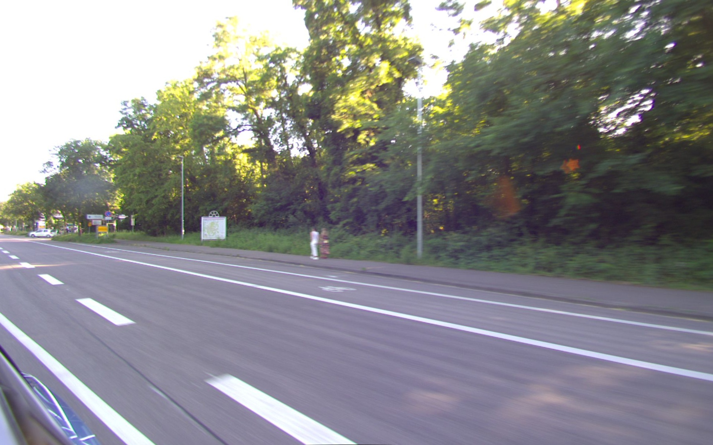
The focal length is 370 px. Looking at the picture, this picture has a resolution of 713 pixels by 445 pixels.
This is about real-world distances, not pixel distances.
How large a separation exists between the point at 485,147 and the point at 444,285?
529 centimetres

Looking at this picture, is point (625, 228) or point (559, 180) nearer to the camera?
point (559, 180)

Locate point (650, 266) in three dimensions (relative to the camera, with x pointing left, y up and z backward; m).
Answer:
(-8.62, -1.28, -10.65)

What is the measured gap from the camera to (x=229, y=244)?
95.4 feet

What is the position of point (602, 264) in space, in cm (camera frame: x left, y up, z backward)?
(-764, -129, -1127)

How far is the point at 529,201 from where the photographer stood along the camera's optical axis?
14.8m

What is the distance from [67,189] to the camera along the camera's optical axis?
138 ft

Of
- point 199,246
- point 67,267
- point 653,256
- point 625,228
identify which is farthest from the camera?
point 199,246

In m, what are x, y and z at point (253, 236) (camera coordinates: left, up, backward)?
(7.77, -1.21, -29.49)

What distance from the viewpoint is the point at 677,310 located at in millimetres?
7102

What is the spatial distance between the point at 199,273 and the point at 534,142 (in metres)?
11.8

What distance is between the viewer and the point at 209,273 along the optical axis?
13134 mm

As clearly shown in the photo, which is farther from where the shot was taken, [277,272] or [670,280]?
[277,272]

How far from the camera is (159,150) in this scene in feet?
133

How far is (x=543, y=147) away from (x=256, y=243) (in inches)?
807

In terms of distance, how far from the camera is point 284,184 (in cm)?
3381

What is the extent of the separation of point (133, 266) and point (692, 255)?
1920cm

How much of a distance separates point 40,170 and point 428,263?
49.1 m

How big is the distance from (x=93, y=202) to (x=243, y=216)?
21.8 metres

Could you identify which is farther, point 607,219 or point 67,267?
point 67,267

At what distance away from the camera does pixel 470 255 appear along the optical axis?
14483mm

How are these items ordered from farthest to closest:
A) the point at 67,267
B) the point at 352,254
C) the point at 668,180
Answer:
1. the point at 352,254
2. the point at 67,267
3. the point at 668,180

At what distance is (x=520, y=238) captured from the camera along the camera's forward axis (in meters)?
14.0
